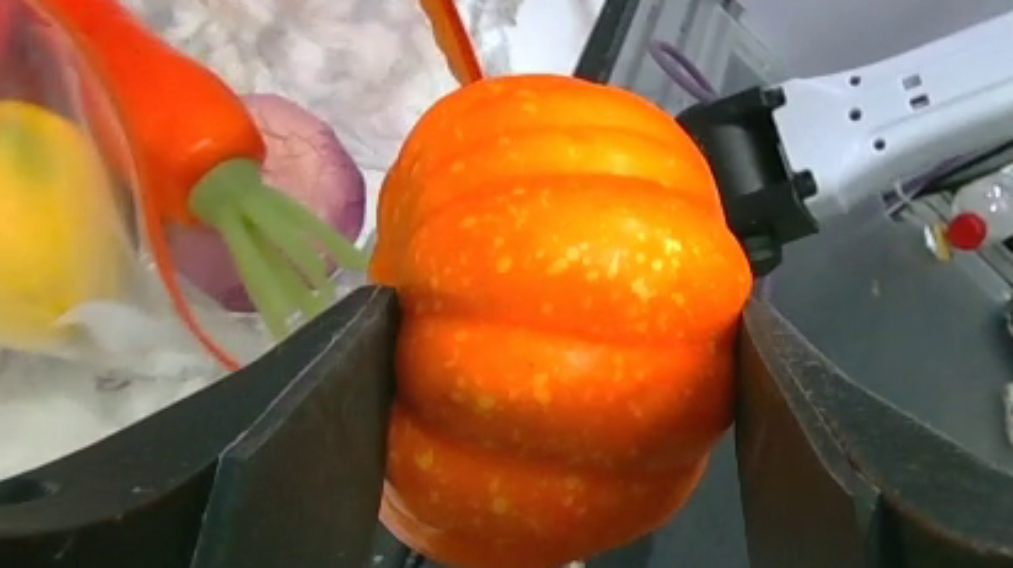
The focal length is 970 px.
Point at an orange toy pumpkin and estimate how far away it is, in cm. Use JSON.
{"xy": [561, 261], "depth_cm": 12.8}
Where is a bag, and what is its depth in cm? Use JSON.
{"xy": [87, 151], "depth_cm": 27.6}
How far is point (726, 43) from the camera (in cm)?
77.3
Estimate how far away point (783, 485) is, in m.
0.103
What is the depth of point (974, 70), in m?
0.441
